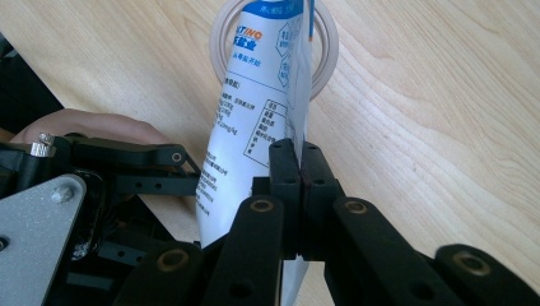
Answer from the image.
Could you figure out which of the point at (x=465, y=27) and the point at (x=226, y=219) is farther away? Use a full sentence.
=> Checking the point at (x=465, y=27) against the point at (x=226, y=219), the farther from the camera turns out to be the point at (x=465, y=27).
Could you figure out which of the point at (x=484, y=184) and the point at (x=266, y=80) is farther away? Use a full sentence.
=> Checking the point at (x=484, y=184) against the point at (x=266, y=80), the farther from the camera turns out to be the point at (x=484, y=184).
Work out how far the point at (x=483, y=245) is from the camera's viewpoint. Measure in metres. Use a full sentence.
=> The camera sees the point at (x=483, y=245) at a depth of 0.263 meters.
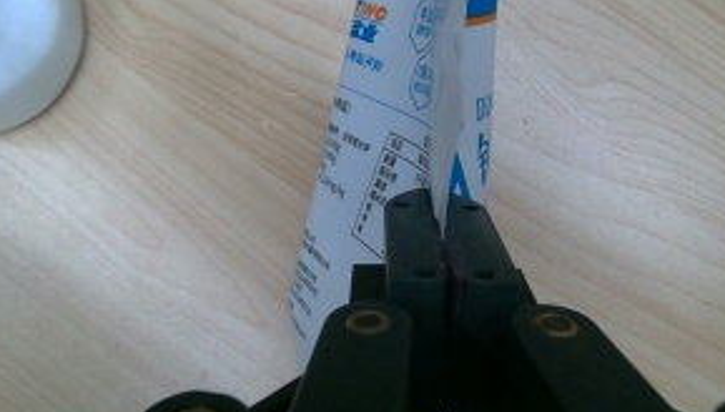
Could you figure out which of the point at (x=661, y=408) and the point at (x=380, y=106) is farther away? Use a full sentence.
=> Checking the point at (x=661, y=408) against the point at (x=380, y=106), the farther from the camera turns out to be the point at (x=380, y=106).
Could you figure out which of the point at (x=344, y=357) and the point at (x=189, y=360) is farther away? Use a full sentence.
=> Checking the point at (x=344, y=357) against the point at (x=189, y=360), the farther from the camera turns out to be the point at (x=189, y=360).
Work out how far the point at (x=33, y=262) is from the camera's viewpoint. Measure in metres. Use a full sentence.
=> The camera sees the point at (x=33, y=262) at a depth of 0.208 meters.
